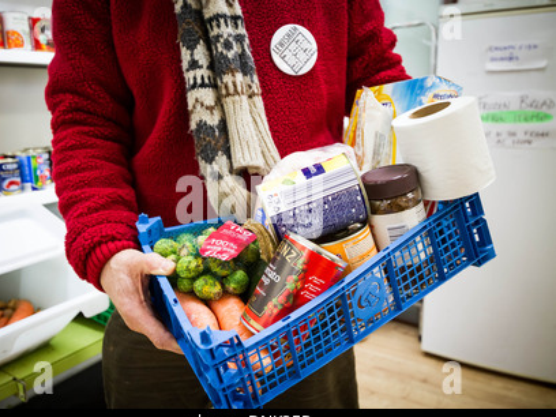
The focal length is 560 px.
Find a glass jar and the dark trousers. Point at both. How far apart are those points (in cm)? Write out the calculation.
Glass jar: pixel (393, 202), depth ≈ 64.6 cm
Dark trousers: pixel (184, 387), depth ≈ 84.7 cm
Offset across the image ≈ 37.9 cm
Depth offset = 84.7 − 64.6 = 20.1 cm
Distance = √(offset across the image² + depth offset²) = √(37.9² + 20.1²) = 42.9 cm
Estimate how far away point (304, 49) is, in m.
0.785
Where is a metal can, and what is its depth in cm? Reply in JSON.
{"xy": [290, 281], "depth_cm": 59.9}
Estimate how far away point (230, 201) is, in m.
0.755
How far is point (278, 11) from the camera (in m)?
0.780
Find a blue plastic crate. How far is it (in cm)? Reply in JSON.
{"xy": [327, 311], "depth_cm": 65.0}
